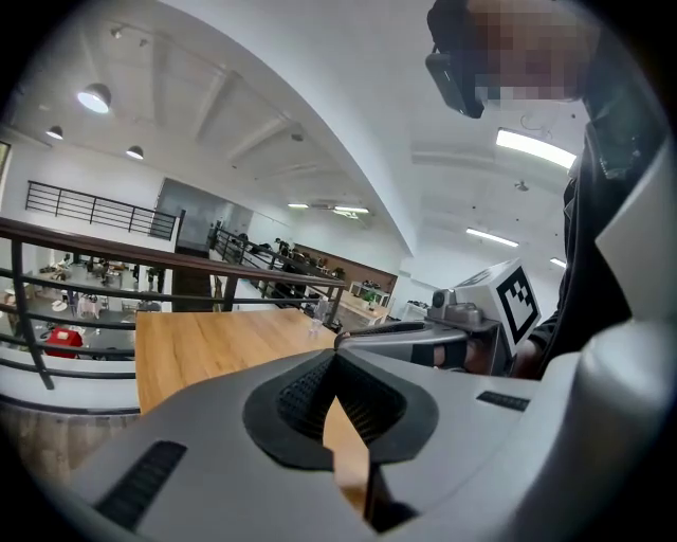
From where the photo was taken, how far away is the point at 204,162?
130.32 inches

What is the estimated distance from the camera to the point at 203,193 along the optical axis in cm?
380.4

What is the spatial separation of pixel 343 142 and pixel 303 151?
9.210 feet

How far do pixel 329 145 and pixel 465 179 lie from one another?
8.785 feet

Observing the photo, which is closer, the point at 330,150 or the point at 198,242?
the point at 330,150

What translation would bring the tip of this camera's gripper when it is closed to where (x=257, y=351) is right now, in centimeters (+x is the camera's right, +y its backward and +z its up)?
(-32.5, -45.8, -27.5)

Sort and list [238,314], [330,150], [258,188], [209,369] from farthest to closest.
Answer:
[258,188] → [330,150] → [238,314] → [209,369]

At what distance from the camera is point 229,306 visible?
85.5 cm

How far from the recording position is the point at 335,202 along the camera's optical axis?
16.050ft

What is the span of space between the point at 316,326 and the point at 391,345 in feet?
2.83

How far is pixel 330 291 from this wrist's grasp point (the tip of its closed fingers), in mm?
1813

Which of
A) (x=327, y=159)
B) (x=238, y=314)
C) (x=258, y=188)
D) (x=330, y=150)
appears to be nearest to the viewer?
(x=238, y=314)

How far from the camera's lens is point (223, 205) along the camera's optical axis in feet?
14.57

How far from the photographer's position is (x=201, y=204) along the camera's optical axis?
3882 mm

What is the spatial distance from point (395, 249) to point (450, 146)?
3230mm

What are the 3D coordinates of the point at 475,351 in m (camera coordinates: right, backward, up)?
(0.118, -0.101, -0.069)

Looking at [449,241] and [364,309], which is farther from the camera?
[449,241]

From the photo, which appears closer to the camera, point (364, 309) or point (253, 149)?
point (364, 309)

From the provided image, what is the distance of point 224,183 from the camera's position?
13.229ft

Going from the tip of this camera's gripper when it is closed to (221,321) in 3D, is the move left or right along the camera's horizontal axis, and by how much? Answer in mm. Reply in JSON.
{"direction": "left", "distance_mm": 552}

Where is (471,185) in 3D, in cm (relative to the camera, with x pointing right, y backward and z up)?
(250.7, -222.1, 158.3)

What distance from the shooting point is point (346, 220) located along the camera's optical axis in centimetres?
549.7

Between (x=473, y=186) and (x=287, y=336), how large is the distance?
12.083ft

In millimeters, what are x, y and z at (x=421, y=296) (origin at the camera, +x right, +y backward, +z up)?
(2460, -4237, -747)

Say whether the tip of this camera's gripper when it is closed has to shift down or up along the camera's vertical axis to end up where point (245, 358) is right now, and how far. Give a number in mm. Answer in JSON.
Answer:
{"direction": "down", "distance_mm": 273}

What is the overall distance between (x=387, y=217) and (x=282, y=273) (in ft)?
5.97

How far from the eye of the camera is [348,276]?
544.5 cm
